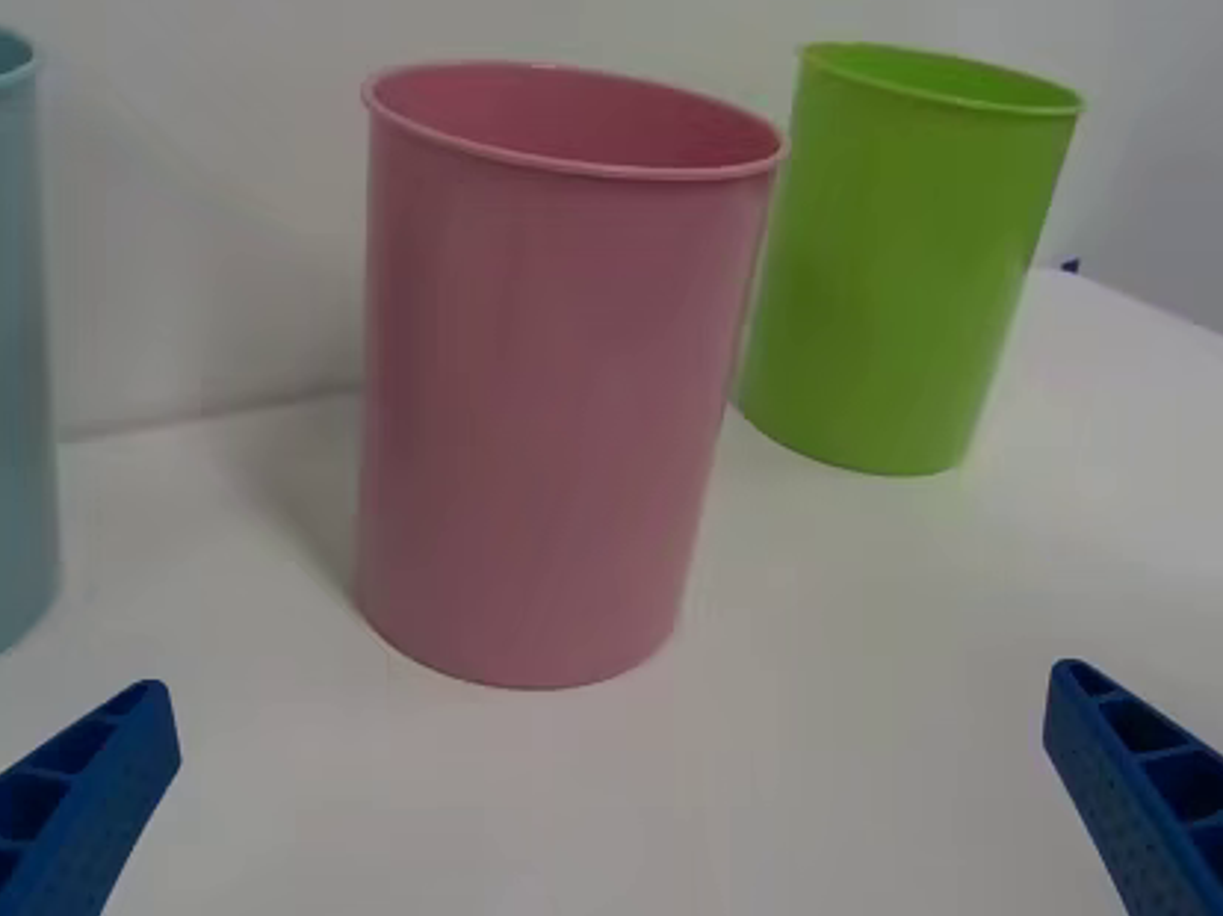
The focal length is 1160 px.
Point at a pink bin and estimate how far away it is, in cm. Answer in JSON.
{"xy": [553, 317], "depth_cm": 39.6}
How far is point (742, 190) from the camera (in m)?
0.400
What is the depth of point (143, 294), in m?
0.586
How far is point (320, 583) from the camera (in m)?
0.521
